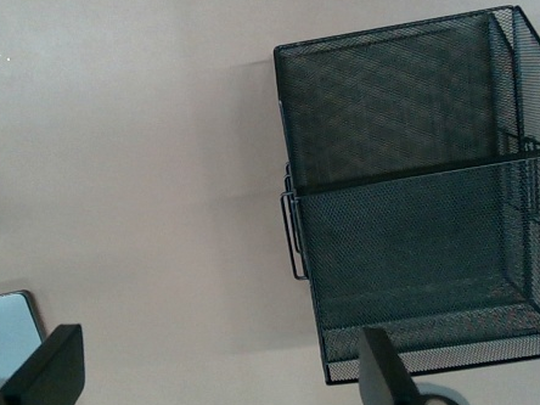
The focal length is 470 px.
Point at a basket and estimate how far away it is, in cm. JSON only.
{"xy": [428, 200], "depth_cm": 57.3}
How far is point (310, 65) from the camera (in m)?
0.547
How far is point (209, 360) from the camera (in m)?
0.636
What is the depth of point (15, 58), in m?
0.559
